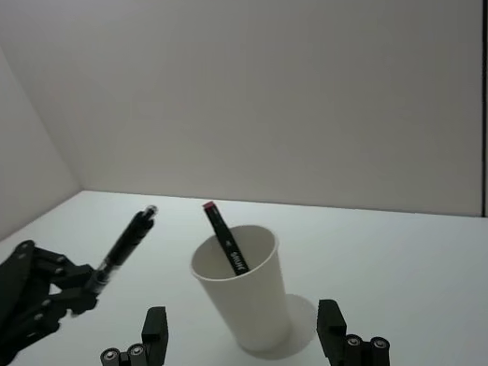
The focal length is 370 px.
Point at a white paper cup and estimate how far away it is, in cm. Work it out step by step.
Position in the image: (249, 300)
Opposite edges: (216, 308), (280, 267)
Size in the image = sqrt((280 - 216)^2 + (308 - 267)^2) = 76 px
Actual size: about 7.3 cm
Distance = focal length * actual size / size in the image = 370 * 7.3 / 76 = 35.5 cm
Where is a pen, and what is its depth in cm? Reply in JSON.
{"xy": [226, 239], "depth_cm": 38.3}
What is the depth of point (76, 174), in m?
1.026
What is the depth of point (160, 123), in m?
0.702
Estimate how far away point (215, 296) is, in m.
0.343
